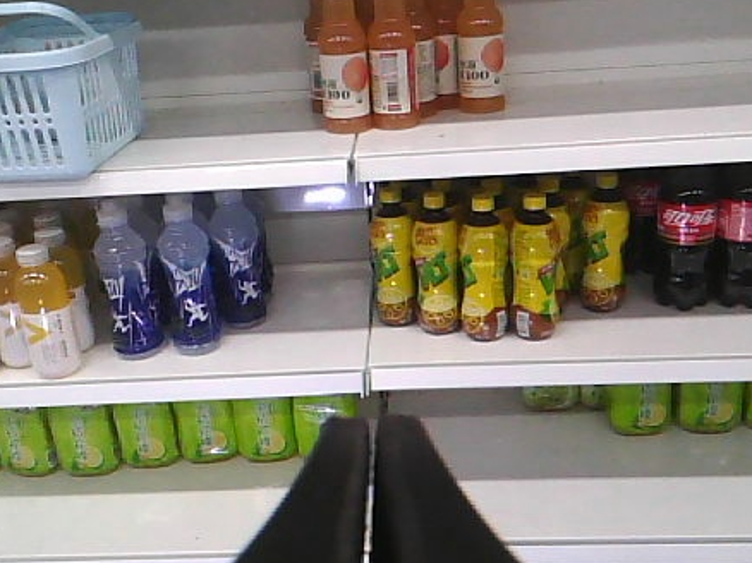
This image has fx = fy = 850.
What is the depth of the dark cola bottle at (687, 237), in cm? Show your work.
Real size ≈ 7.3 cm
Endpoints: (657, 236), (712, 239)
Apparent size = √((712 − 657)² + (239 − 236)²) = 55 px
Depth = focal length × real size / apparent size = 850 × 7.3 / 55 = 112.8 cm
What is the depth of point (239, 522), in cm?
126.2
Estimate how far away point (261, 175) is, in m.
1.033
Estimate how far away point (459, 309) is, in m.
1.202
